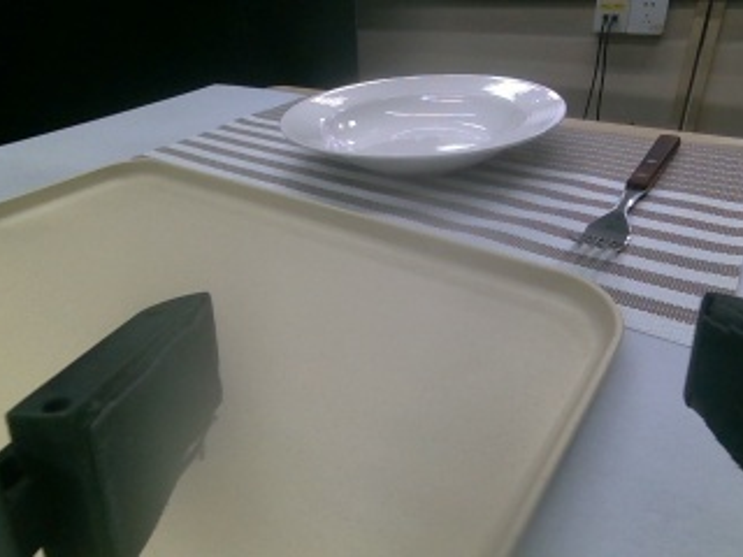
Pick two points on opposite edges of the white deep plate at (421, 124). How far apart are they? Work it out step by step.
Physical span: about 19.5 cm
Edges: (282, 124), (556, 124)
Span in the image = 556 - 282 = 274 px
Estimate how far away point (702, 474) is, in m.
0.151
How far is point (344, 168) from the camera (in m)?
0.378
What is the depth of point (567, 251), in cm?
26.1
